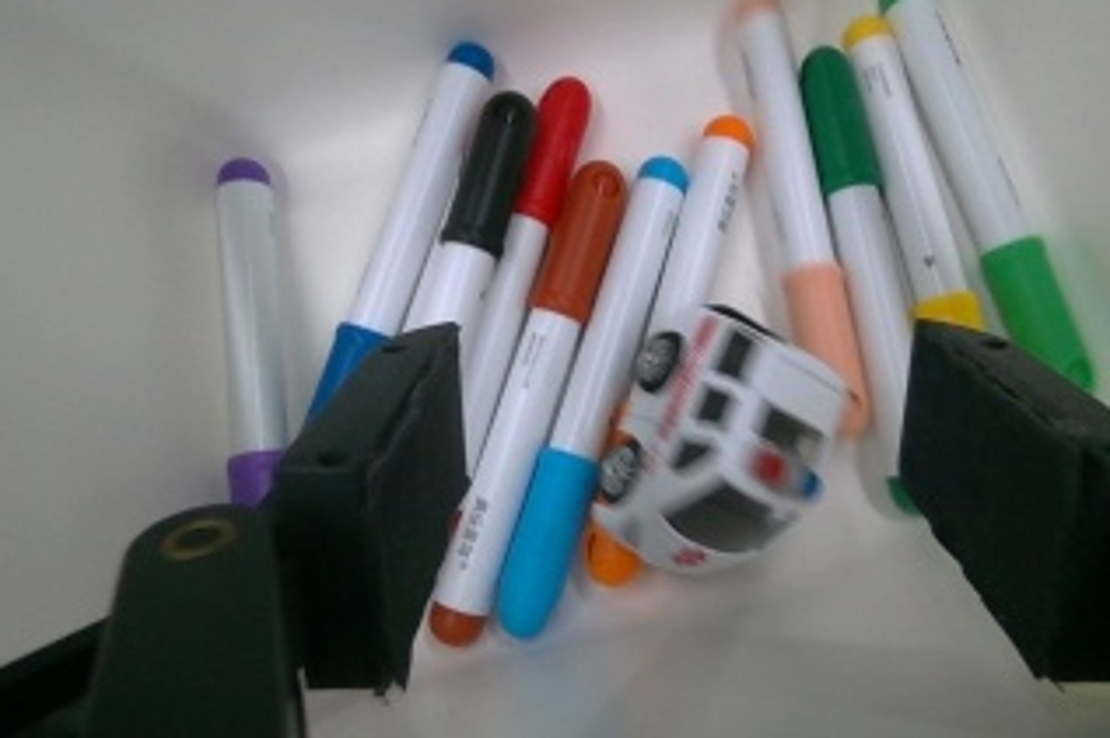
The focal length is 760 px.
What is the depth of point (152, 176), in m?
0.203
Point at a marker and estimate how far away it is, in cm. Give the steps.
Location: (586, 229)
Edge pixels: (447, 643), (607, 165)
Apparent span = √((607 − 447)² + (643 − 165)²) = 504 px
Actual span ≈ 13.4 cm
Distance = focal length × actual span / apparent span = 760 × 13.4 / 504 = 20.2 cm
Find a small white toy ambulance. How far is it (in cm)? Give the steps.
Location: (709, 484)
Edge pixels: (678, 570), (761, 331)
Apparent span = √((761 − 678)² + (570 − 331)²) = 253 px
Actual span ≈ 6.1 cm
Distance = focal length × actual span / apparent span = 760 × 6.1 / 253 = 18.3 cm
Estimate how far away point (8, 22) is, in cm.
15.5
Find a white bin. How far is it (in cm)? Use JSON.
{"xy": [127, 43], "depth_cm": 17.5}
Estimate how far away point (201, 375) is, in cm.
20.6
